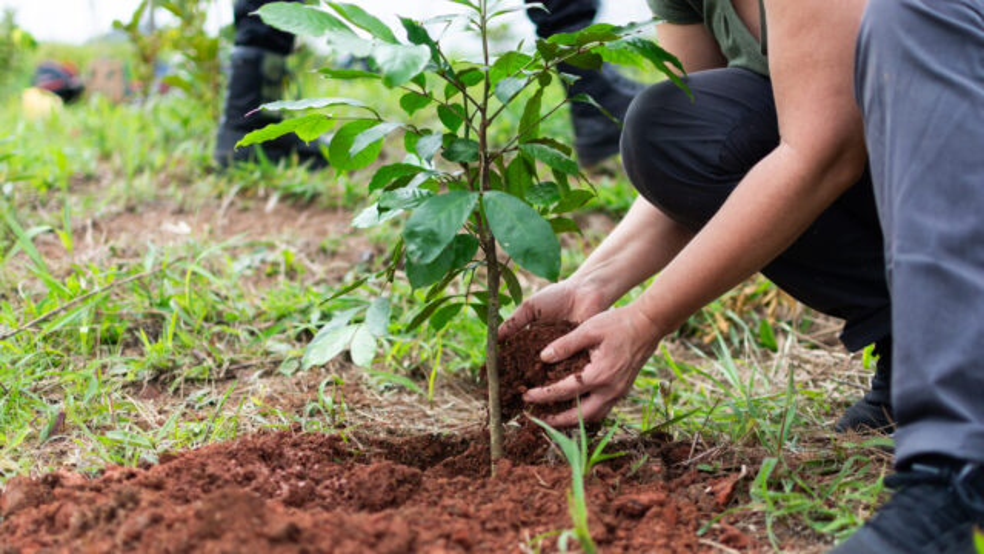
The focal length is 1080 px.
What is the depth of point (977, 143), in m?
0.781
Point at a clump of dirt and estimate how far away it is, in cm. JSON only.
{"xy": [534, 368], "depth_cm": 98.1}
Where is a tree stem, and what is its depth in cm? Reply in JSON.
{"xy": [494, 350], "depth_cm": 96.3}
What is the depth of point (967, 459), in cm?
74.3
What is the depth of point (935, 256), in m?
0.772
